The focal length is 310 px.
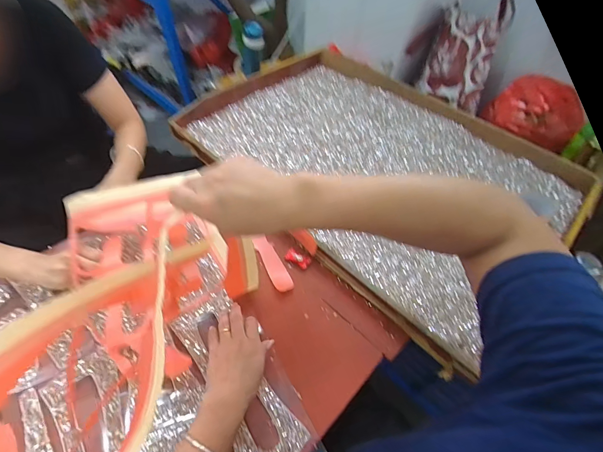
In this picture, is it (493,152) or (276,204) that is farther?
(493,152)

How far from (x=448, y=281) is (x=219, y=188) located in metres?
0.478

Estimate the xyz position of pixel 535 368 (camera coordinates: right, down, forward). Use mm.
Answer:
(173, 106, 226)

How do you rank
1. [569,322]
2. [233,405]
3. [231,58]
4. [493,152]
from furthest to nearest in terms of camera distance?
[231,58] → [493,152] → [233,405] → [569,322]

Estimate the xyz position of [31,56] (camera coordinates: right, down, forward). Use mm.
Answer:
(-568, -357, 665)

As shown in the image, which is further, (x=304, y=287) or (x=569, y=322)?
(x=304, y=287)

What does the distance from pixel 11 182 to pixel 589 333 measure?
110.7 cm

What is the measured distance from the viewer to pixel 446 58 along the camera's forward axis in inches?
40.54

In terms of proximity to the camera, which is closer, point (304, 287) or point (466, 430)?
point (466, 430)

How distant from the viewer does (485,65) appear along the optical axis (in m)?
1.032

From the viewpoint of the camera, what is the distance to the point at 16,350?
0.245 metres

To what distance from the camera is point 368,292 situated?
1.850 ft

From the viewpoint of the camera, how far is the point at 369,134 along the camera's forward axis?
88.8cm

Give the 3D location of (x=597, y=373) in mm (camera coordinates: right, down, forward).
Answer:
(191, 95, 195)

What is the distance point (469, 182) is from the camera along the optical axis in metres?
0.264

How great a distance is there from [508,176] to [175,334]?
2.797 ft

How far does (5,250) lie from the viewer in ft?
1.725

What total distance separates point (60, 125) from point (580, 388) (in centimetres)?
99.4

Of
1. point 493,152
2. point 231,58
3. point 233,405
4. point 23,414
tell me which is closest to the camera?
point 233,405

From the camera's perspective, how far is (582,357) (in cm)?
20.4

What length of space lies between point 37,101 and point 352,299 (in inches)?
32.28

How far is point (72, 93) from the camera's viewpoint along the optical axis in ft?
2.423

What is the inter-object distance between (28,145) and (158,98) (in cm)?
141.9
